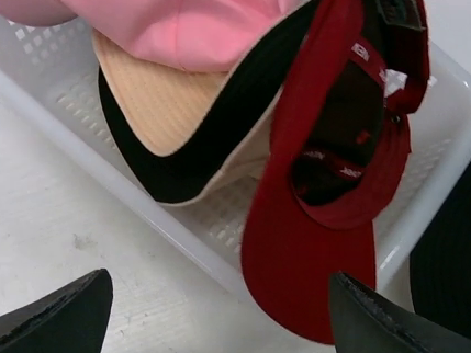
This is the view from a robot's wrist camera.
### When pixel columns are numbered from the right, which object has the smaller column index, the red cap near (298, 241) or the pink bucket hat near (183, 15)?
The red cap.

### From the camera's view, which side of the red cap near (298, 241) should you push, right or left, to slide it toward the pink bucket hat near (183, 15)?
Right.

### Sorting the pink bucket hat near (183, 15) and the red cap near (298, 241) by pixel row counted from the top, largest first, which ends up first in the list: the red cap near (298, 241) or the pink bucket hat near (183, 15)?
The red cap.

